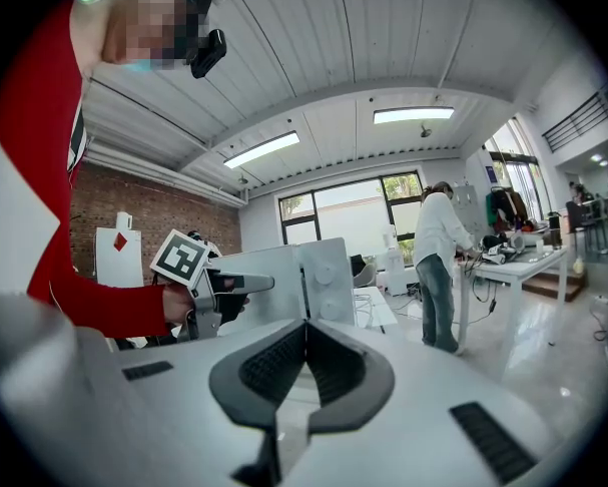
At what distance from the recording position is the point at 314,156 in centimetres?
277.4

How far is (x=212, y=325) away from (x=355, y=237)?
11.136ft

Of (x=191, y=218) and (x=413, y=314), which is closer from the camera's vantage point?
(x=413, y=314)

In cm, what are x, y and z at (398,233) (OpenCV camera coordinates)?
(212.6, -22.0, 308.5)

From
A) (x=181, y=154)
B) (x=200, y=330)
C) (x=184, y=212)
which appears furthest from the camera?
(x=184, y=212)

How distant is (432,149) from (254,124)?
12.138ft

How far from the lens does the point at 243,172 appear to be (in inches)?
116.17

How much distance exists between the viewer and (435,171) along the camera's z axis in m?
2.578

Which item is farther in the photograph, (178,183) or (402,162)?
(402,162)

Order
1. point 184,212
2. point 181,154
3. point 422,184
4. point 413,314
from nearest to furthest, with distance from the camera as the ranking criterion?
point 413,314 < point 181,154 < point 184,212 < point 422,184

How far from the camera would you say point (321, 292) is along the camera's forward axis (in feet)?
0.995

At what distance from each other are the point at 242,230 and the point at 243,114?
112.89 inches

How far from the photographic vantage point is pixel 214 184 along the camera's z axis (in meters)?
3.106

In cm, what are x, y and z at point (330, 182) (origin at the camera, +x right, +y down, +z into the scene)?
(61.2, -143.5, 340.5)

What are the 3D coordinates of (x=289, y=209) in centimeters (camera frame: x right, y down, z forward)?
(-36.0, -86.0, 380.7)

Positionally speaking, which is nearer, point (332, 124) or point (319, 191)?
point (332, 124)

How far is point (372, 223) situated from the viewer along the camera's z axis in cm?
322.5

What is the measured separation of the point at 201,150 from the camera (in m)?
1.883

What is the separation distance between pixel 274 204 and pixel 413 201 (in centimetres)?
332.3

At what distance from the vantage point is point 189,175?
2535 mm

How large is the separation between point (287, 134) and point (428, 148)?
319.5 centimetres

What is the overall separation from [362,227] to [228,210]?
3.302 metres

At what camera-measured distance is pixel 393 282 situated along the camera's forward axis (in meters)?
2.491
